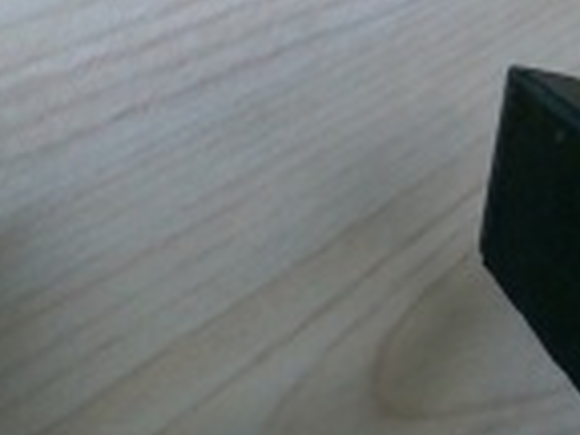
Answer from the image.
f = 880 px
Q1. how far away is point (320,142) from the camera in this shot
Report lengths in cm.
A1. 11.9 centimetres

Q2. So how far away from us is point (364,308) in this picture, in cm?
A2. 11.3 centimetres

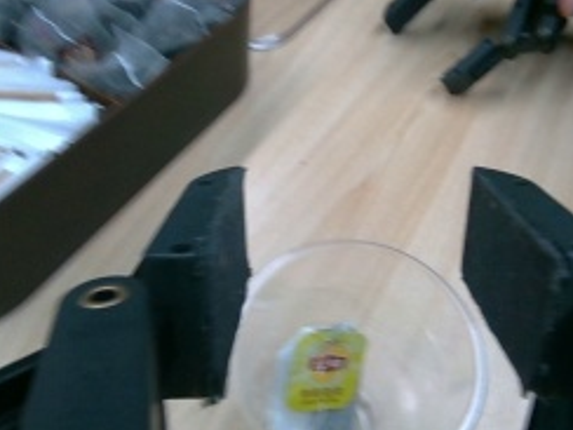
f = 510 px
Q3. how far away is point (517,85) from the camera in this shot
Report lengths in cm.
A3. 36.5 centimetres

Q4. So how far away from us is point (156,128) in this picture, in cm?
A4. 26.9 centimetres

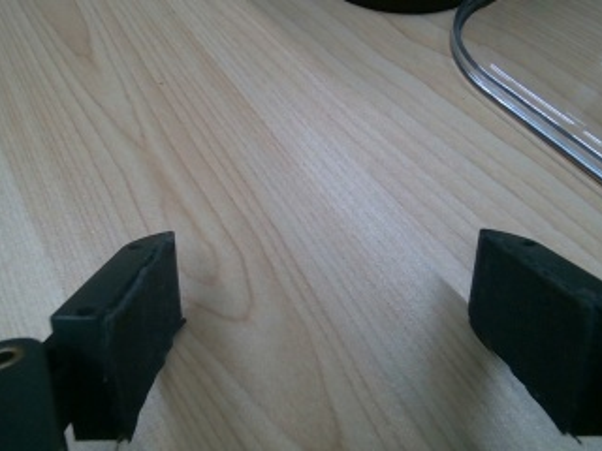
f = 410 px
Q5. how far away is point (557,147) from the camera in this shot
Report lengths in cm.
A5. 13.2 centimetres

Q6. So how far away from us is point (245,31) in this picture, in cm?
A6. 16.0 centimetres

